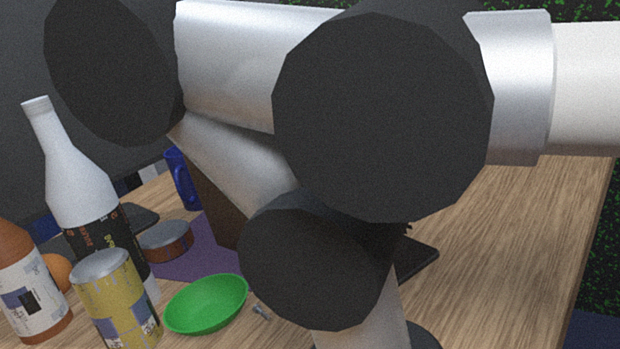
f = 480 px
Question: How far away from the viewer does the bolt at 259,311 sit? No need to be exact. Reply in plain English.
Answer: The depth at the bolt at 259,311 is 0.58 metres.

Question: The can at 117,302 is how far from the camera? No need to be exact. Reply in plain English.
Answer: In this image, the depth of the can at 117,302 is roughly 0.53 metres.

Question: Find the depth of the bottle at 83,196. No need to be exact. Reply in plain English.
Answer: The bottle at 83,196 lies at roughly 0.57 metres from the camera.

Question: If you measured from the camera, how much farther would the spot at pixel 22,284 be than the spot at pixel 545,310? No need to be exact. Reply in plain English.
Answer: Taking the spot at pixel 545,310 as the reference, the spot at pixel 22,284 is farther away by 0.14 metres.

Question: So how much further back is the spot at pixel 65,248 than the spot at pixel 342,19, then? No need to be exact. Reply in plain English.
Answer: Measured from the camera, the spot at pixel 65,248 sits behind the spot at pixel 342,19 by 0.68 metres.

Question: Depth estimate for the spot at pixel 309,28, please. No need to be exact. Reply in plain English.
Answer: From where the picture was taken, the spot at pixel 309,28 is about 0.26 metres away.

